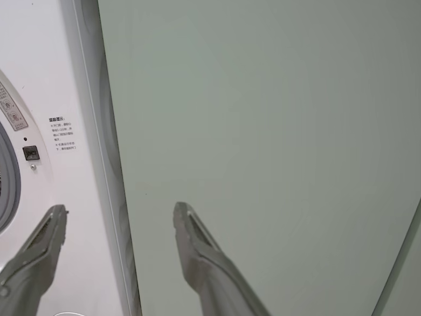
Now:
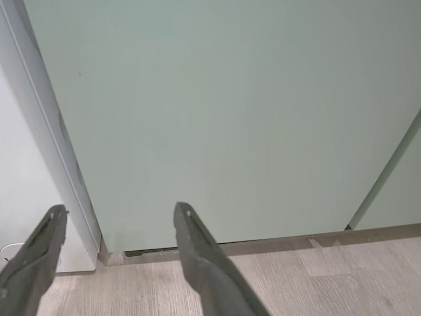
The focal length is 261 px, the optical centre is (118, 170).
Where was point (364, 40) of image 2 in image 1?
[345, 186]
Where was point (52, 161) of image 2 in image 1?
[113, 248]
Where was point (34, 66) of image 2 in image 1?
[115, 184]
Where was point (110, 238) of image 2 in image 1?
out of view
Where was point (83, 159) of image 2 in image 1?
[138, 249]
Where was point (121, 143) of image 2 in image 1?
[168, 240]
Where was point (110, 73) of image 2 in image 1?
[165, 195]
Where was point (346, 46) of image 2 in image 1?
[332, 189]
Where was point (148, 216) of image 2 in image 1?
[183, 302]
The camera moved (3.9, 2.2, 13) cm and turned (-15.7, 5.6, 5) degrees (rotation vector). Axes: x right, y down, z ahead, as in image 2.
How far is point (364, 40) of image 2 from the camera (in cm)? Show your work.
In image 1: (345, 186)
Lens distortion: too large to triangulate
Estimated depth: about 23.6 cm
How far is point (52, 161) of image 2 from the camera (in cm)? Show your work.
In image 1: (113, 248)
Lens distortion: small
Without the rotation = (113, 248) rotated by (15.7, -5.6, -5) degrees = (92, 176)
Parallax in x = 92 - 52 = 40 px
Pixels from centre = 92 - 118 = -26 px
Depth = (focal length * move right - pixels from centre * move ahead) / parallax = (261 * 3.9 - (-26) * 13) / 40 = (1017.9 - (-338)) / 40 = 1355.9 / 40 = 33.9 cm
